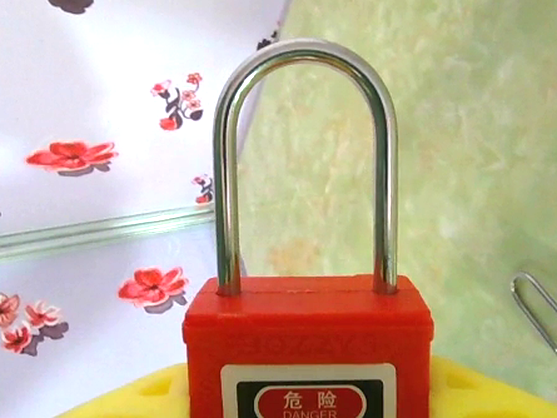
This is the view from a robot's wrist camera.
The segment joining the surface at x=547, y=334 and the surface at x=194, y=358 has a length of 27.9 centimeters.
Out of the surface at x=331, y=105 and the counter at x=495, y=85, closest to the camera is the counter at x=495, y=85.
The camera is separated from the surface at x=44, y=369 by 76.3 centimeters.
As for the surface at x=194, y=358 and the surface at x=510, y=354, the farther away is the surface at x=510, y=354.
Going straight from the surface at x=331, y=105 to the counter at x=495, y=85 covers 20.6 centimeters.
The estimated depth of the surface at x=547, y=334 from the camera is 28.6 centimeters.
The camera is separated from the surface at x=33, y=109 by 60.1 centimeters.
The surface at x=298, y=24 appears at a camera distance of 51.5 centimeters.
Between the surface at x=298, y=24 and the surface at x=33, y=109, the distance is 34.1 centimeters.
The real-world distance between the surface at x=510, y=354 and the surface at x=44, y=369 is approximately 69.5 centimeters.
